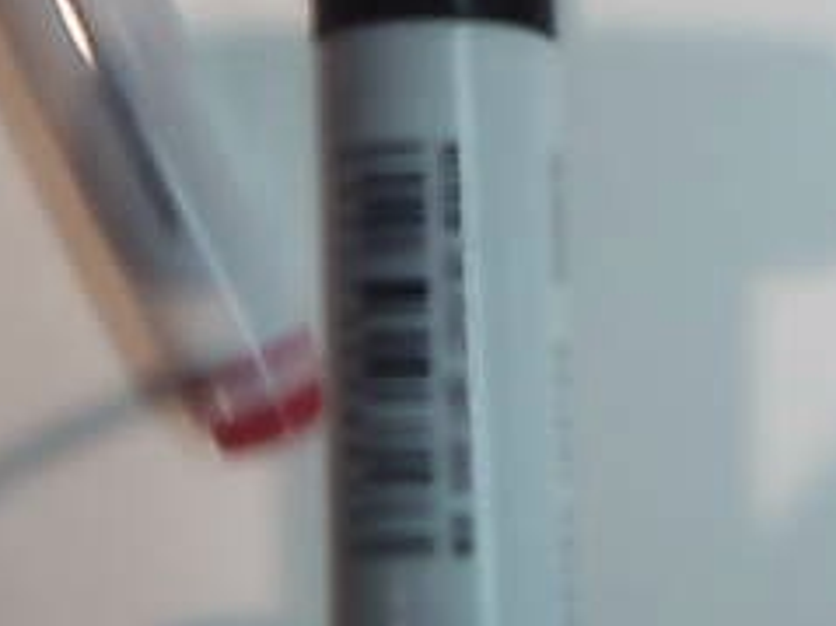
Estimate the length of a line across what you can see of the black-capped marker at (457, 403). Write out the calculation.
Physical size ≈ 1.4 cm
Endpoints: (330, 407), (557, 400)
Size in the image = sqrt((557 - 330)^2 + (407 - 400)^2) = 227 px
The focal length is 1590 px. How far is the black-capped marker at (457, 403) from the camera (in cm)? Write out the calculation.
Depth = focal length * physical size / size in the image = 1590 * 1.4 / 227 = 9.8 cm
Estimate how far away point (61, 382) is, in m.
0.18
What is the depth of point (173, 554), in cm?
18.7
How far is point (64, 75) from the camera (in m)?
0.16
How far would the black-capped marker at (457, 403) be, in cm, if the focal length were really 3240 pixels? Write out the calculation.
Depth = focal length * physical size / size in the image = 3240 * 1.4 / 227 = 20.0 cm
